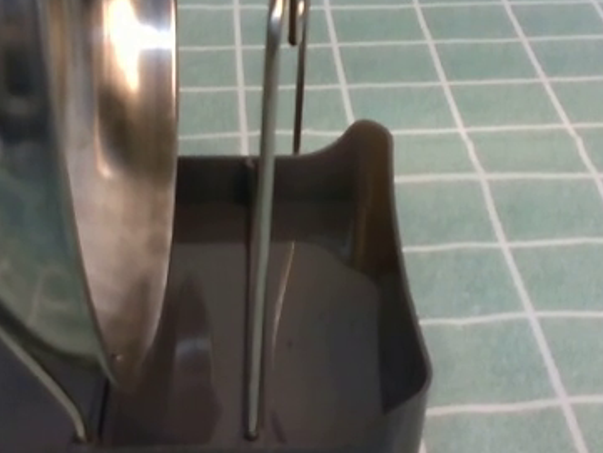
Operator: What's the front-to-back distance from point (12, 313) to point (386, 380), relative to the camera? Give it in millimeters. Roughly is fine. Number only.
Robot: 116
Operator: Is point (336, 361) further away from the camera than point (455, 184)?
Robot: no
Operator: From this vantage point, how far off is point (308, 415)? Give it in millimeters. Roughly is fine. Number only.
Robot: 341
Operator: Report the depth value at point (558, 9). Give it in millimeters. Roughly is fine. Number only.
Robot: 586
Operator: Camera-to-point (34, 69) range? Give it in millimeters. Roughly is fine. Number only.
Robot: 182
Operator: How far does point (12, 313) sit from point (34, 69)? Give it in millimeters. Roughly is fine. Number only.
Robot: 75
